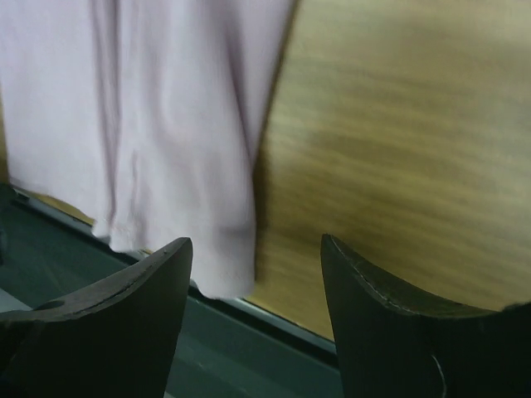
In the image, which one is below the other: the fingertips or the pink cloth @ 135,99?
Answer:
the fingertips
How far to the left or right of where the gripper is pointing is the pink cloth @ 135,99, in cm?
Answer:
6.5 centimetres left
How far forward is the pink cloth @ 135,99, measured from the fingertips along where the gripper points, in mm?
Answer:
75 millimetres
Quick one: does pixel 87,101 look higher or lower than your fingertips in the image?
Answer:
higher
